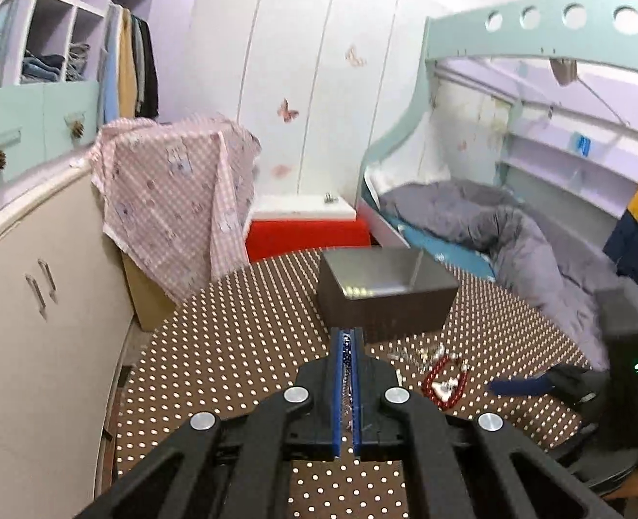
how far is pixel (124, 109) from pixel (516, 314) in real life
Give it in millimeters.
1384 mm.
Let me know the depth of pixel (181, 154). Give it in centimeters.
86.4 cm.
